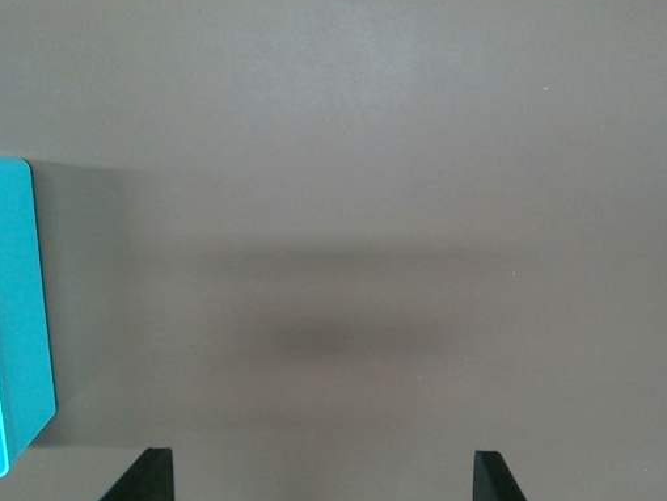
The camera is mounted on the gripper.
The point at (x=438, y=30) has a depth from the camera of 0.495 meters.
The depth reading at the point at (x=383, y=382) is 0.586 meters.
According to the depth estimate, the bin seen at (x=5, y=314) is 0.508 meters from the camera.
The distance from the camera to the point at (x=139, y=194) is 0.547 meters.
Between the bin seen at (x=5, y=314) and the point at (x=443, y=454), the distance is 0.501 meters.
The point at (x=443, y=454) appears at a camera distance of 0.604 meters.
